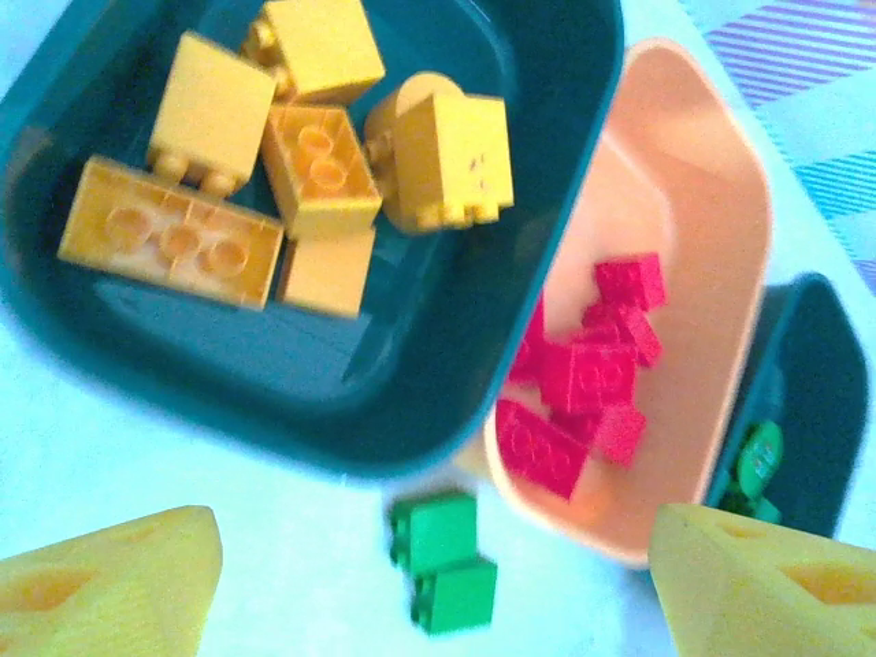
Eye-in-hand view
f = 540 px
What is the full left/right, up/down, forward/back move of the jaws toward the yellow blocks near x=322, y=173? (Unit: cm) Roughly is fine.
4 centimetres to the left; 4 centimetres up; 13 centimetres forward

